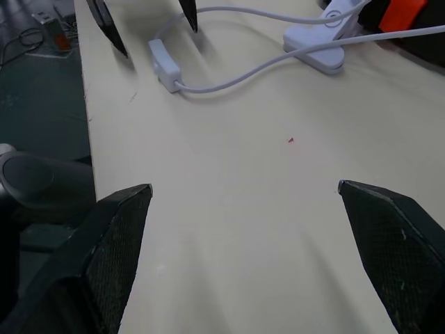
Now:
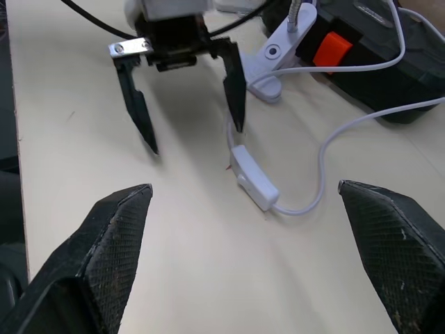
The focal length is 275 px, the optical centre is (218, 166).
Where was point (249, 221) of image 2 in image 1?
[315, 194]
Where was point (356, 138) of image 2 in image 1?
[435, 107]
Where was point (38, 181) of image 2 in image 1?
[106, 157]
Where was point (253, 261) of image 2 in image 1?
[321, 234]
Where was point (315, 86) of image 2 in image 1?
[382, 55]
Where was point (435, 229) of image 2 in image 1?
on the gripper
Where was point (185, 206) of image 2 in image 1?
[246, 178]
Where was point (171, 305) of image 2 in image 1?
[236, 273]
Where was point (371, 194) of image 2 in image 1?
on the gripper
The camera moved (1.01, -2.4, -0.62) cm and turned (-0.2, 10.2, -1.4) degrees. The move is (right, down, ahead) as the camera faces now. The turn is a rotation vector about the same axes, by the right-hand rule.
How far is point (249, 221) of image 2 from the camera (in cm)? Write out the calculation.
Match in image 1: (315, 194)
Lens distortion: small
With the camera's turn undone = (315, 194) rotated by (0.2, -10.2, 1.4) degrees = (262, 193)
Parallax in y = 193 - 221 = -28 px
Pixels from centre = 193 - 166 = 27 px
Depth = (focal length * move down - pixels from centre * move ahead) / parallax = (275 * (-2.4) - 27 * (-0.62)) / (-28) = (-660 - (-16.74)) / (-28) = -643.26 / (-28) = 23.0 cm
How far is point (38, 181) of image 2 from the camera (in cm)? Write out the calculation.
Match in image 1: (106, 157)
Lens distortion: small
With the camera's turn undone = (106, 157) rotated by (0.2, -10.2, 1.4) degrees = (44, 151)
Parallax in y = 151 - 181 = -30 px
Pixels from centre = 151 - 166 = -15 px
Depth = (focal length * move down - pixels from centre * move ahead) / parallax = (275 * (-2.4) - (-15) * (-0.62)) / (-30) = (-660 - 9.3) / (-30) = -669.3 / (-30) = 22.3 cm
